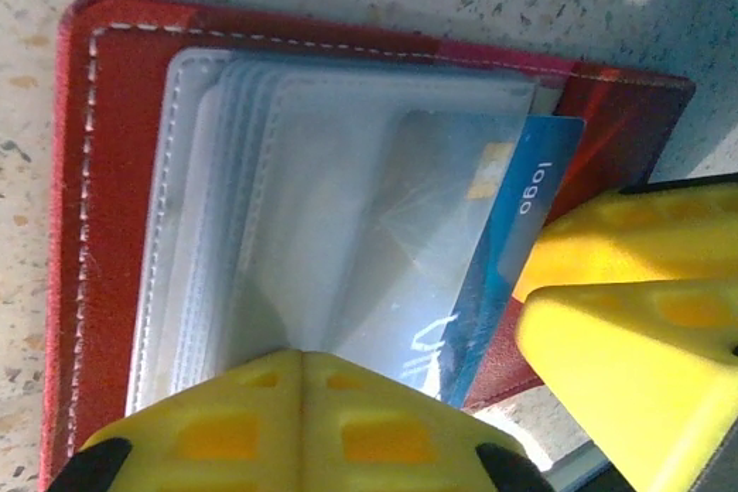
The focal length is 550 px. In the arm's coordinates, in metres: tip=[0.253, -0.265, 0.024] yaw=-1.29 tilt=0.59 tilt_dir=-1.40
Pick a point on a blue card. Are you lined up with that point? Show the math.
Blue card: at (518, 212)
Going straight down, the gripper lands at: (258, 329)
Gap right in the picture ≈ 0.052 m
Gap up in the picture ≈ 0.015 m
Picture right, in the arm's axes = (cos(yaw), sin(yaw)) = (cos(-1.29), sin(-1.29)) = (0.277, -0.961)
Picture up, in the arm's axes = (-sin(yaw), cos(yaw)) = (0.961, 0.277)
Move = gap right * picture right + gap up * picture up = 0.052 * (0.277, -0.961) + 0.015 * (0.961, 0.277) = (0.029, -0.046) m
New position = tip + move = (0.253, -0.265) + (0.029, -0.046) = (0.282, -0.311) m
Length of the move = sqrt(0.029^2 + (-0.046)^2) = 0.054 m
Lined up (within 0.02 m)? 0.054 >= 0.02, so no
